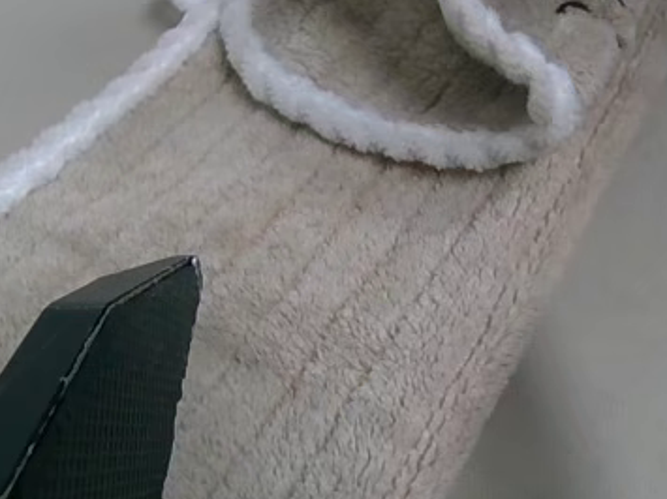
Taking depth into account, the surface at (555, 469) and the surface at (250, 263) are 68mm apart.
distance from the surface at (628, 241) to the surface at (305, 469) is roughly 85mm
The straight-line distance between the surface at (0, 196) and the surface at (359, 75) is 88mm.
Judging by eye, the surface at (628, 241) is 156mm from the camera.
In this image, the depth of the surface at (250, 263) is roughly 147mm.
The distance from the camera to the surface at (305, 469) is 120mm.
The range from the camera to the surface at (0, 196) is 172mm.
Measured from the camera, the farther of the surface at (359, 75) and the surface at (568, 419) is the surface at (359, 75).
